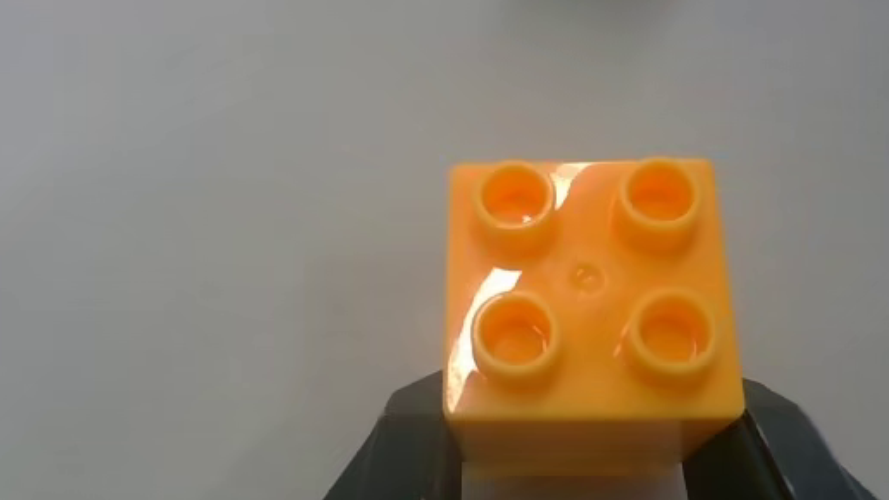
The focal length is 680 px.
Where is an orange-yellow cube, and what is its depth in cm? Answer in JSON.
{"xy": [591, 354], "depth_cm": 7.9}
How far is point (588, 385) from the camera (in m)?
0.078
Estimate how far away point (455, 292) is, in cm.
8.3
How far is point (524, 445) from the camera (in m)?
0.086
